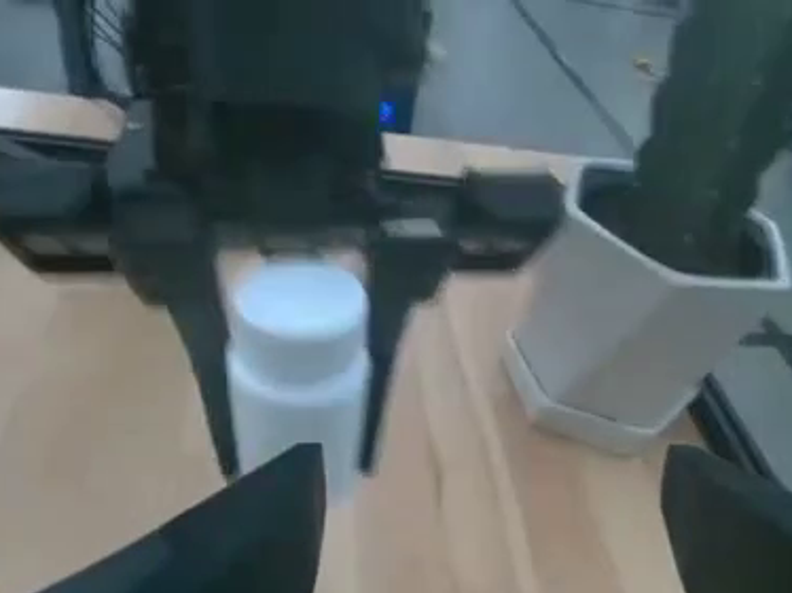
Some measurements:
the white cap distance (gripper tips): 3.9 inches
